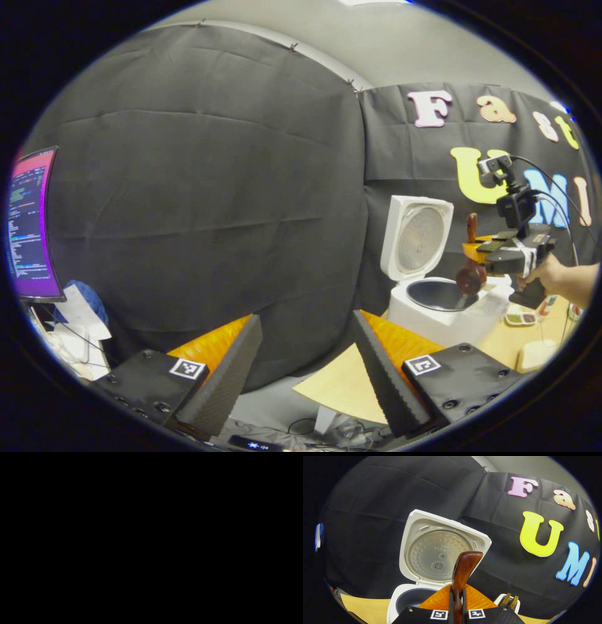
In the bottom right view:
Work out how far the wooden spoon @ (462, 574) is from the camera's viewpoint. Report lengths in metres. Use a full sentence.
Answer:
The camera sees the wooden spoon @ (462, 574) at a depth of 0.102 metres.
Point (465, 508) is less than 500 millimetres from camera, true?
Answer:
no
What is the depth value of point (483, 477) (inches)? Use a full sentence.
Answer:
Seen from the camera, point (483, 477) lies at a depth of 34.2 inches.
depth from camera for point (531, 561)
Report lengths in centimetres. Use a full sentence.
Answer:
Point (531, 561) appears at a camera distance of 46.2 centimetres.
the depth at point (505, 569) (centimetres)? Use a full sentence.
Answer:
The distance between the lens and point (505, 569) is 56.2 centimetres.
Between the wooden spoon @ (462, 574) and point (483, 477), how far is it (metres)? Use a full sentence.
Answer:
A straight line from point (483, 477) to the wooden spoon @ (462, 574) would be 1.236 metres long.
